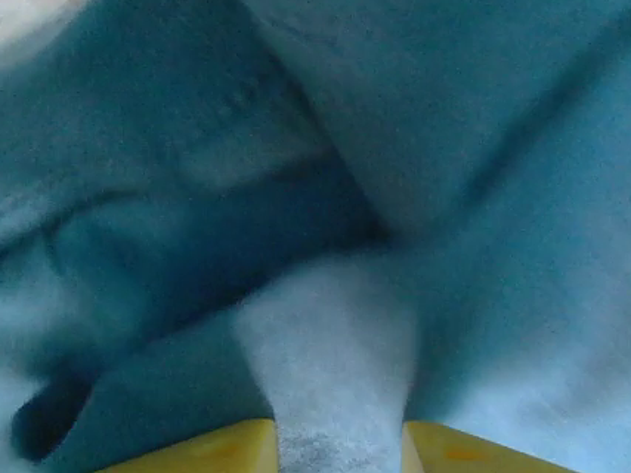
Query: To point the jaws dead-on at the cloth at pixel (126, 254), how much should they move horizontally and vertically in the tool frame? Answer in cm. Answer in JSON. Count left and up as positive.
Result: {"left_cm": 3.0, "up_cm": 3.4}
